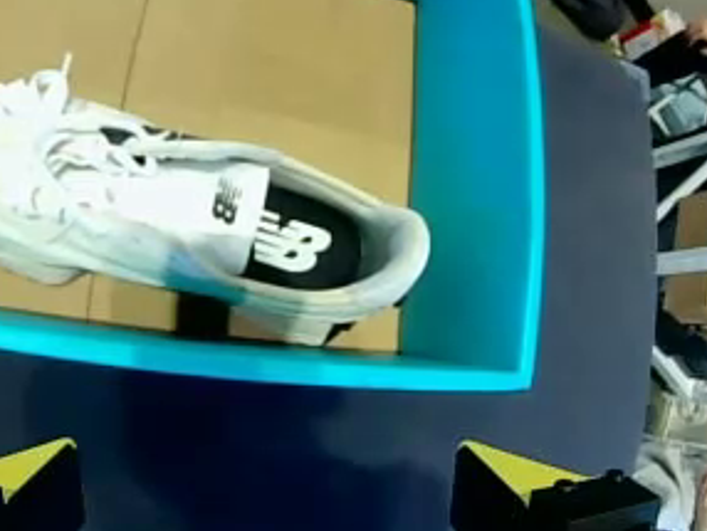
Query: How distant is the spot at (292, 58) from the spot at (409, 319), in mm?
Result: 203
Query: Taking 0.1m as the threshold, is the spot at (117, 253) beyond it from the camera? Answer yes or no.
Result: yes
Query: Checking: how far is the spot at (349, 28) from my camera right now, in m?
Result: 0.373
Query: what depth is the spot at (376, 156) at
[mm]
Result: 373
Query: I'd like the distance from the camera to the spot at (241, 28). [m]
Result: 0.341
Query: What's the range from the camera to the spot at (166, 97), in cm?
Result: 31.8
